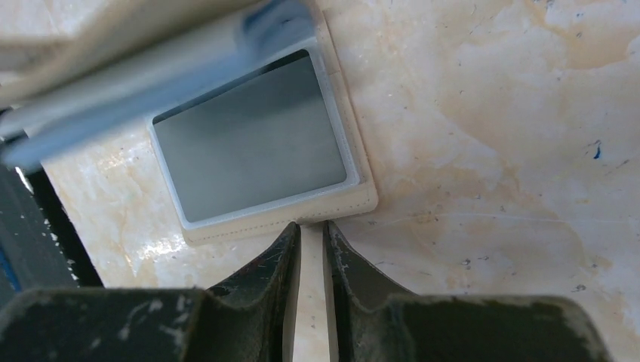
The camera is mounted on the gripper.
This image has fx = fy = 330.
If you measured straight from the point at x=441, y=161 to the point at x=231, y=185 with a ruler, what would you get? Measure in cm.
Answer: 9.5
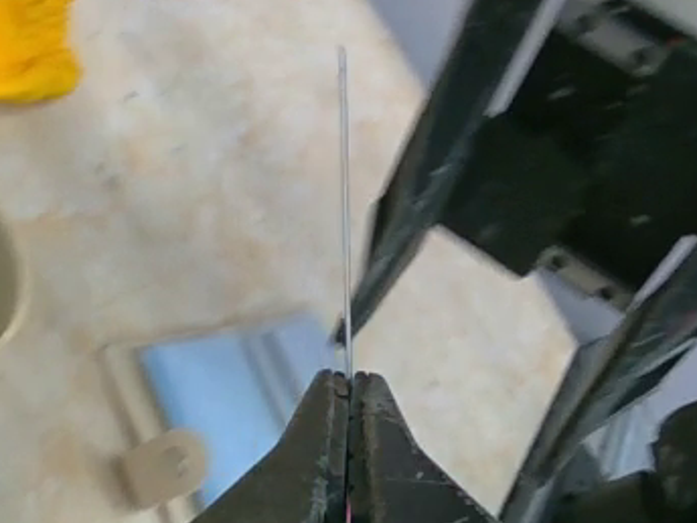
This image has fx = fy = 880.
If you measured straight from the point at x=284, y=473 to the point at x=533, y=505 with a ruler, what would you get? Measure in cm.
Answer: 49.3
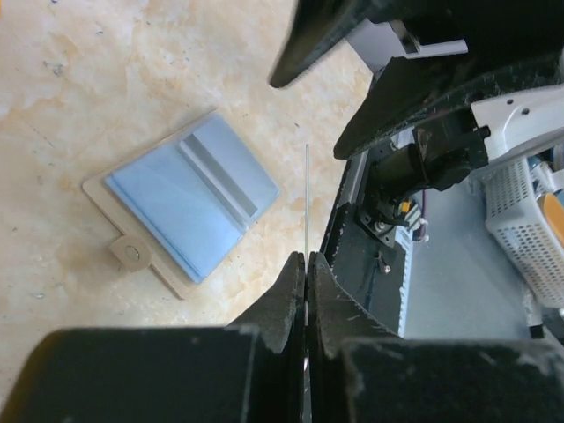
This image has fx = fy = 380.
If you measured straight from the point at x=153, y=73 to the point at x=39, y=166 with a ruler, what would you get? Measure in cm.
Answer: 13.3
